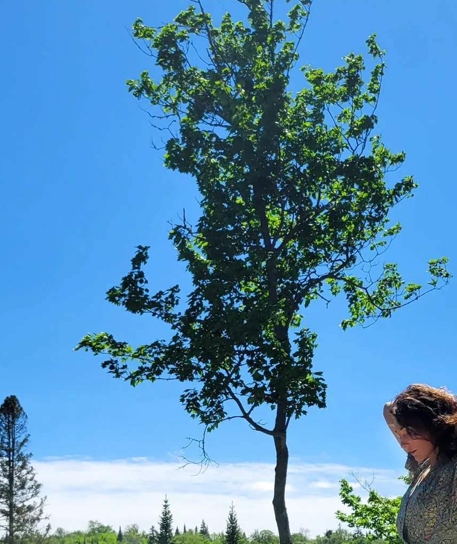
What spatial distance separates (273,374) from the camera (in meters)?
10.8

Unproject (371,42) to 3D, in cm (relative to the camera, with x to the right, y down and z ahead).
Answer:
(233, -368, 1273)

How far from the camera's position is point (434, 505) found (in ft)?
9.78

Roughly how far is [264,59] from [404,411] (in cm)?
989

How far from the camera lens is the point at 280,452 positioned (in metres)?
11.0

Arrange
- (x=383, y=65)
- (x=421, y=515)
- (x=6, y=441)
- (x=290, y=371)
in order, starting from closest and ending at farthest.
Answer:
1. (x=421, y=515)
2. (x=290, y=371)
3. (x=383, y=65)
4. (x=6, y=441)

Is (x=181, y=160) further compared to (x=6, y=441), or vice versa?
(x=6, y=441)

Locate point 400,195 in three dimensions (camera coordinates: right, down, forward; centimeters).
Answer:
(280, -123, 1244)

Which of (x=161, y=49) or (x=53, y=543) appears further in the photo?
(x=53, y=543)

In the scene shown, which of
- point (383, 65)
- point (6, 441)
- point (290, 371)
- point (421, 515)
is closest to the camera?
point (421, 515)

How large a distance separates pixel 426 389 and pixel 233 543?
4419 cm

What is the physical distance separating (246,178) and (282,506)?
16.3 feet

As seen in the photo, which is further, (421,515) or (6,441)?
(6,441)

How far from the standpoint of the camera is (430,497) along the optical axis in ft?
9.84

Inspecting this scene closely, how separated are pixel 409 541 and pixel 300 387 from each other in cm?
775

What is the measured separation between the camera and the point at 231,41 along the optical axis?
12.7m

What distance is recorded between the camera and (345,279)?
12.4 meters

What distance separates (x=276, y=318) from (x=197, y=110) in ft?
12.3

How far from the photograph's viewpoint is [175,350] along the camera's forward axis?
36.9 ft

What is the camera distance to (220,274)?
37.3 feet

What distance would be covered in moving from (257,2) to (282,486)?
25.1 feet

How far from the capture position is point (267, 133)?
1186 cm

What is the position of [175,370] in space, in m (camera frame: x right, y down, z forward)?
(-0.77, 1.46, 11.26)
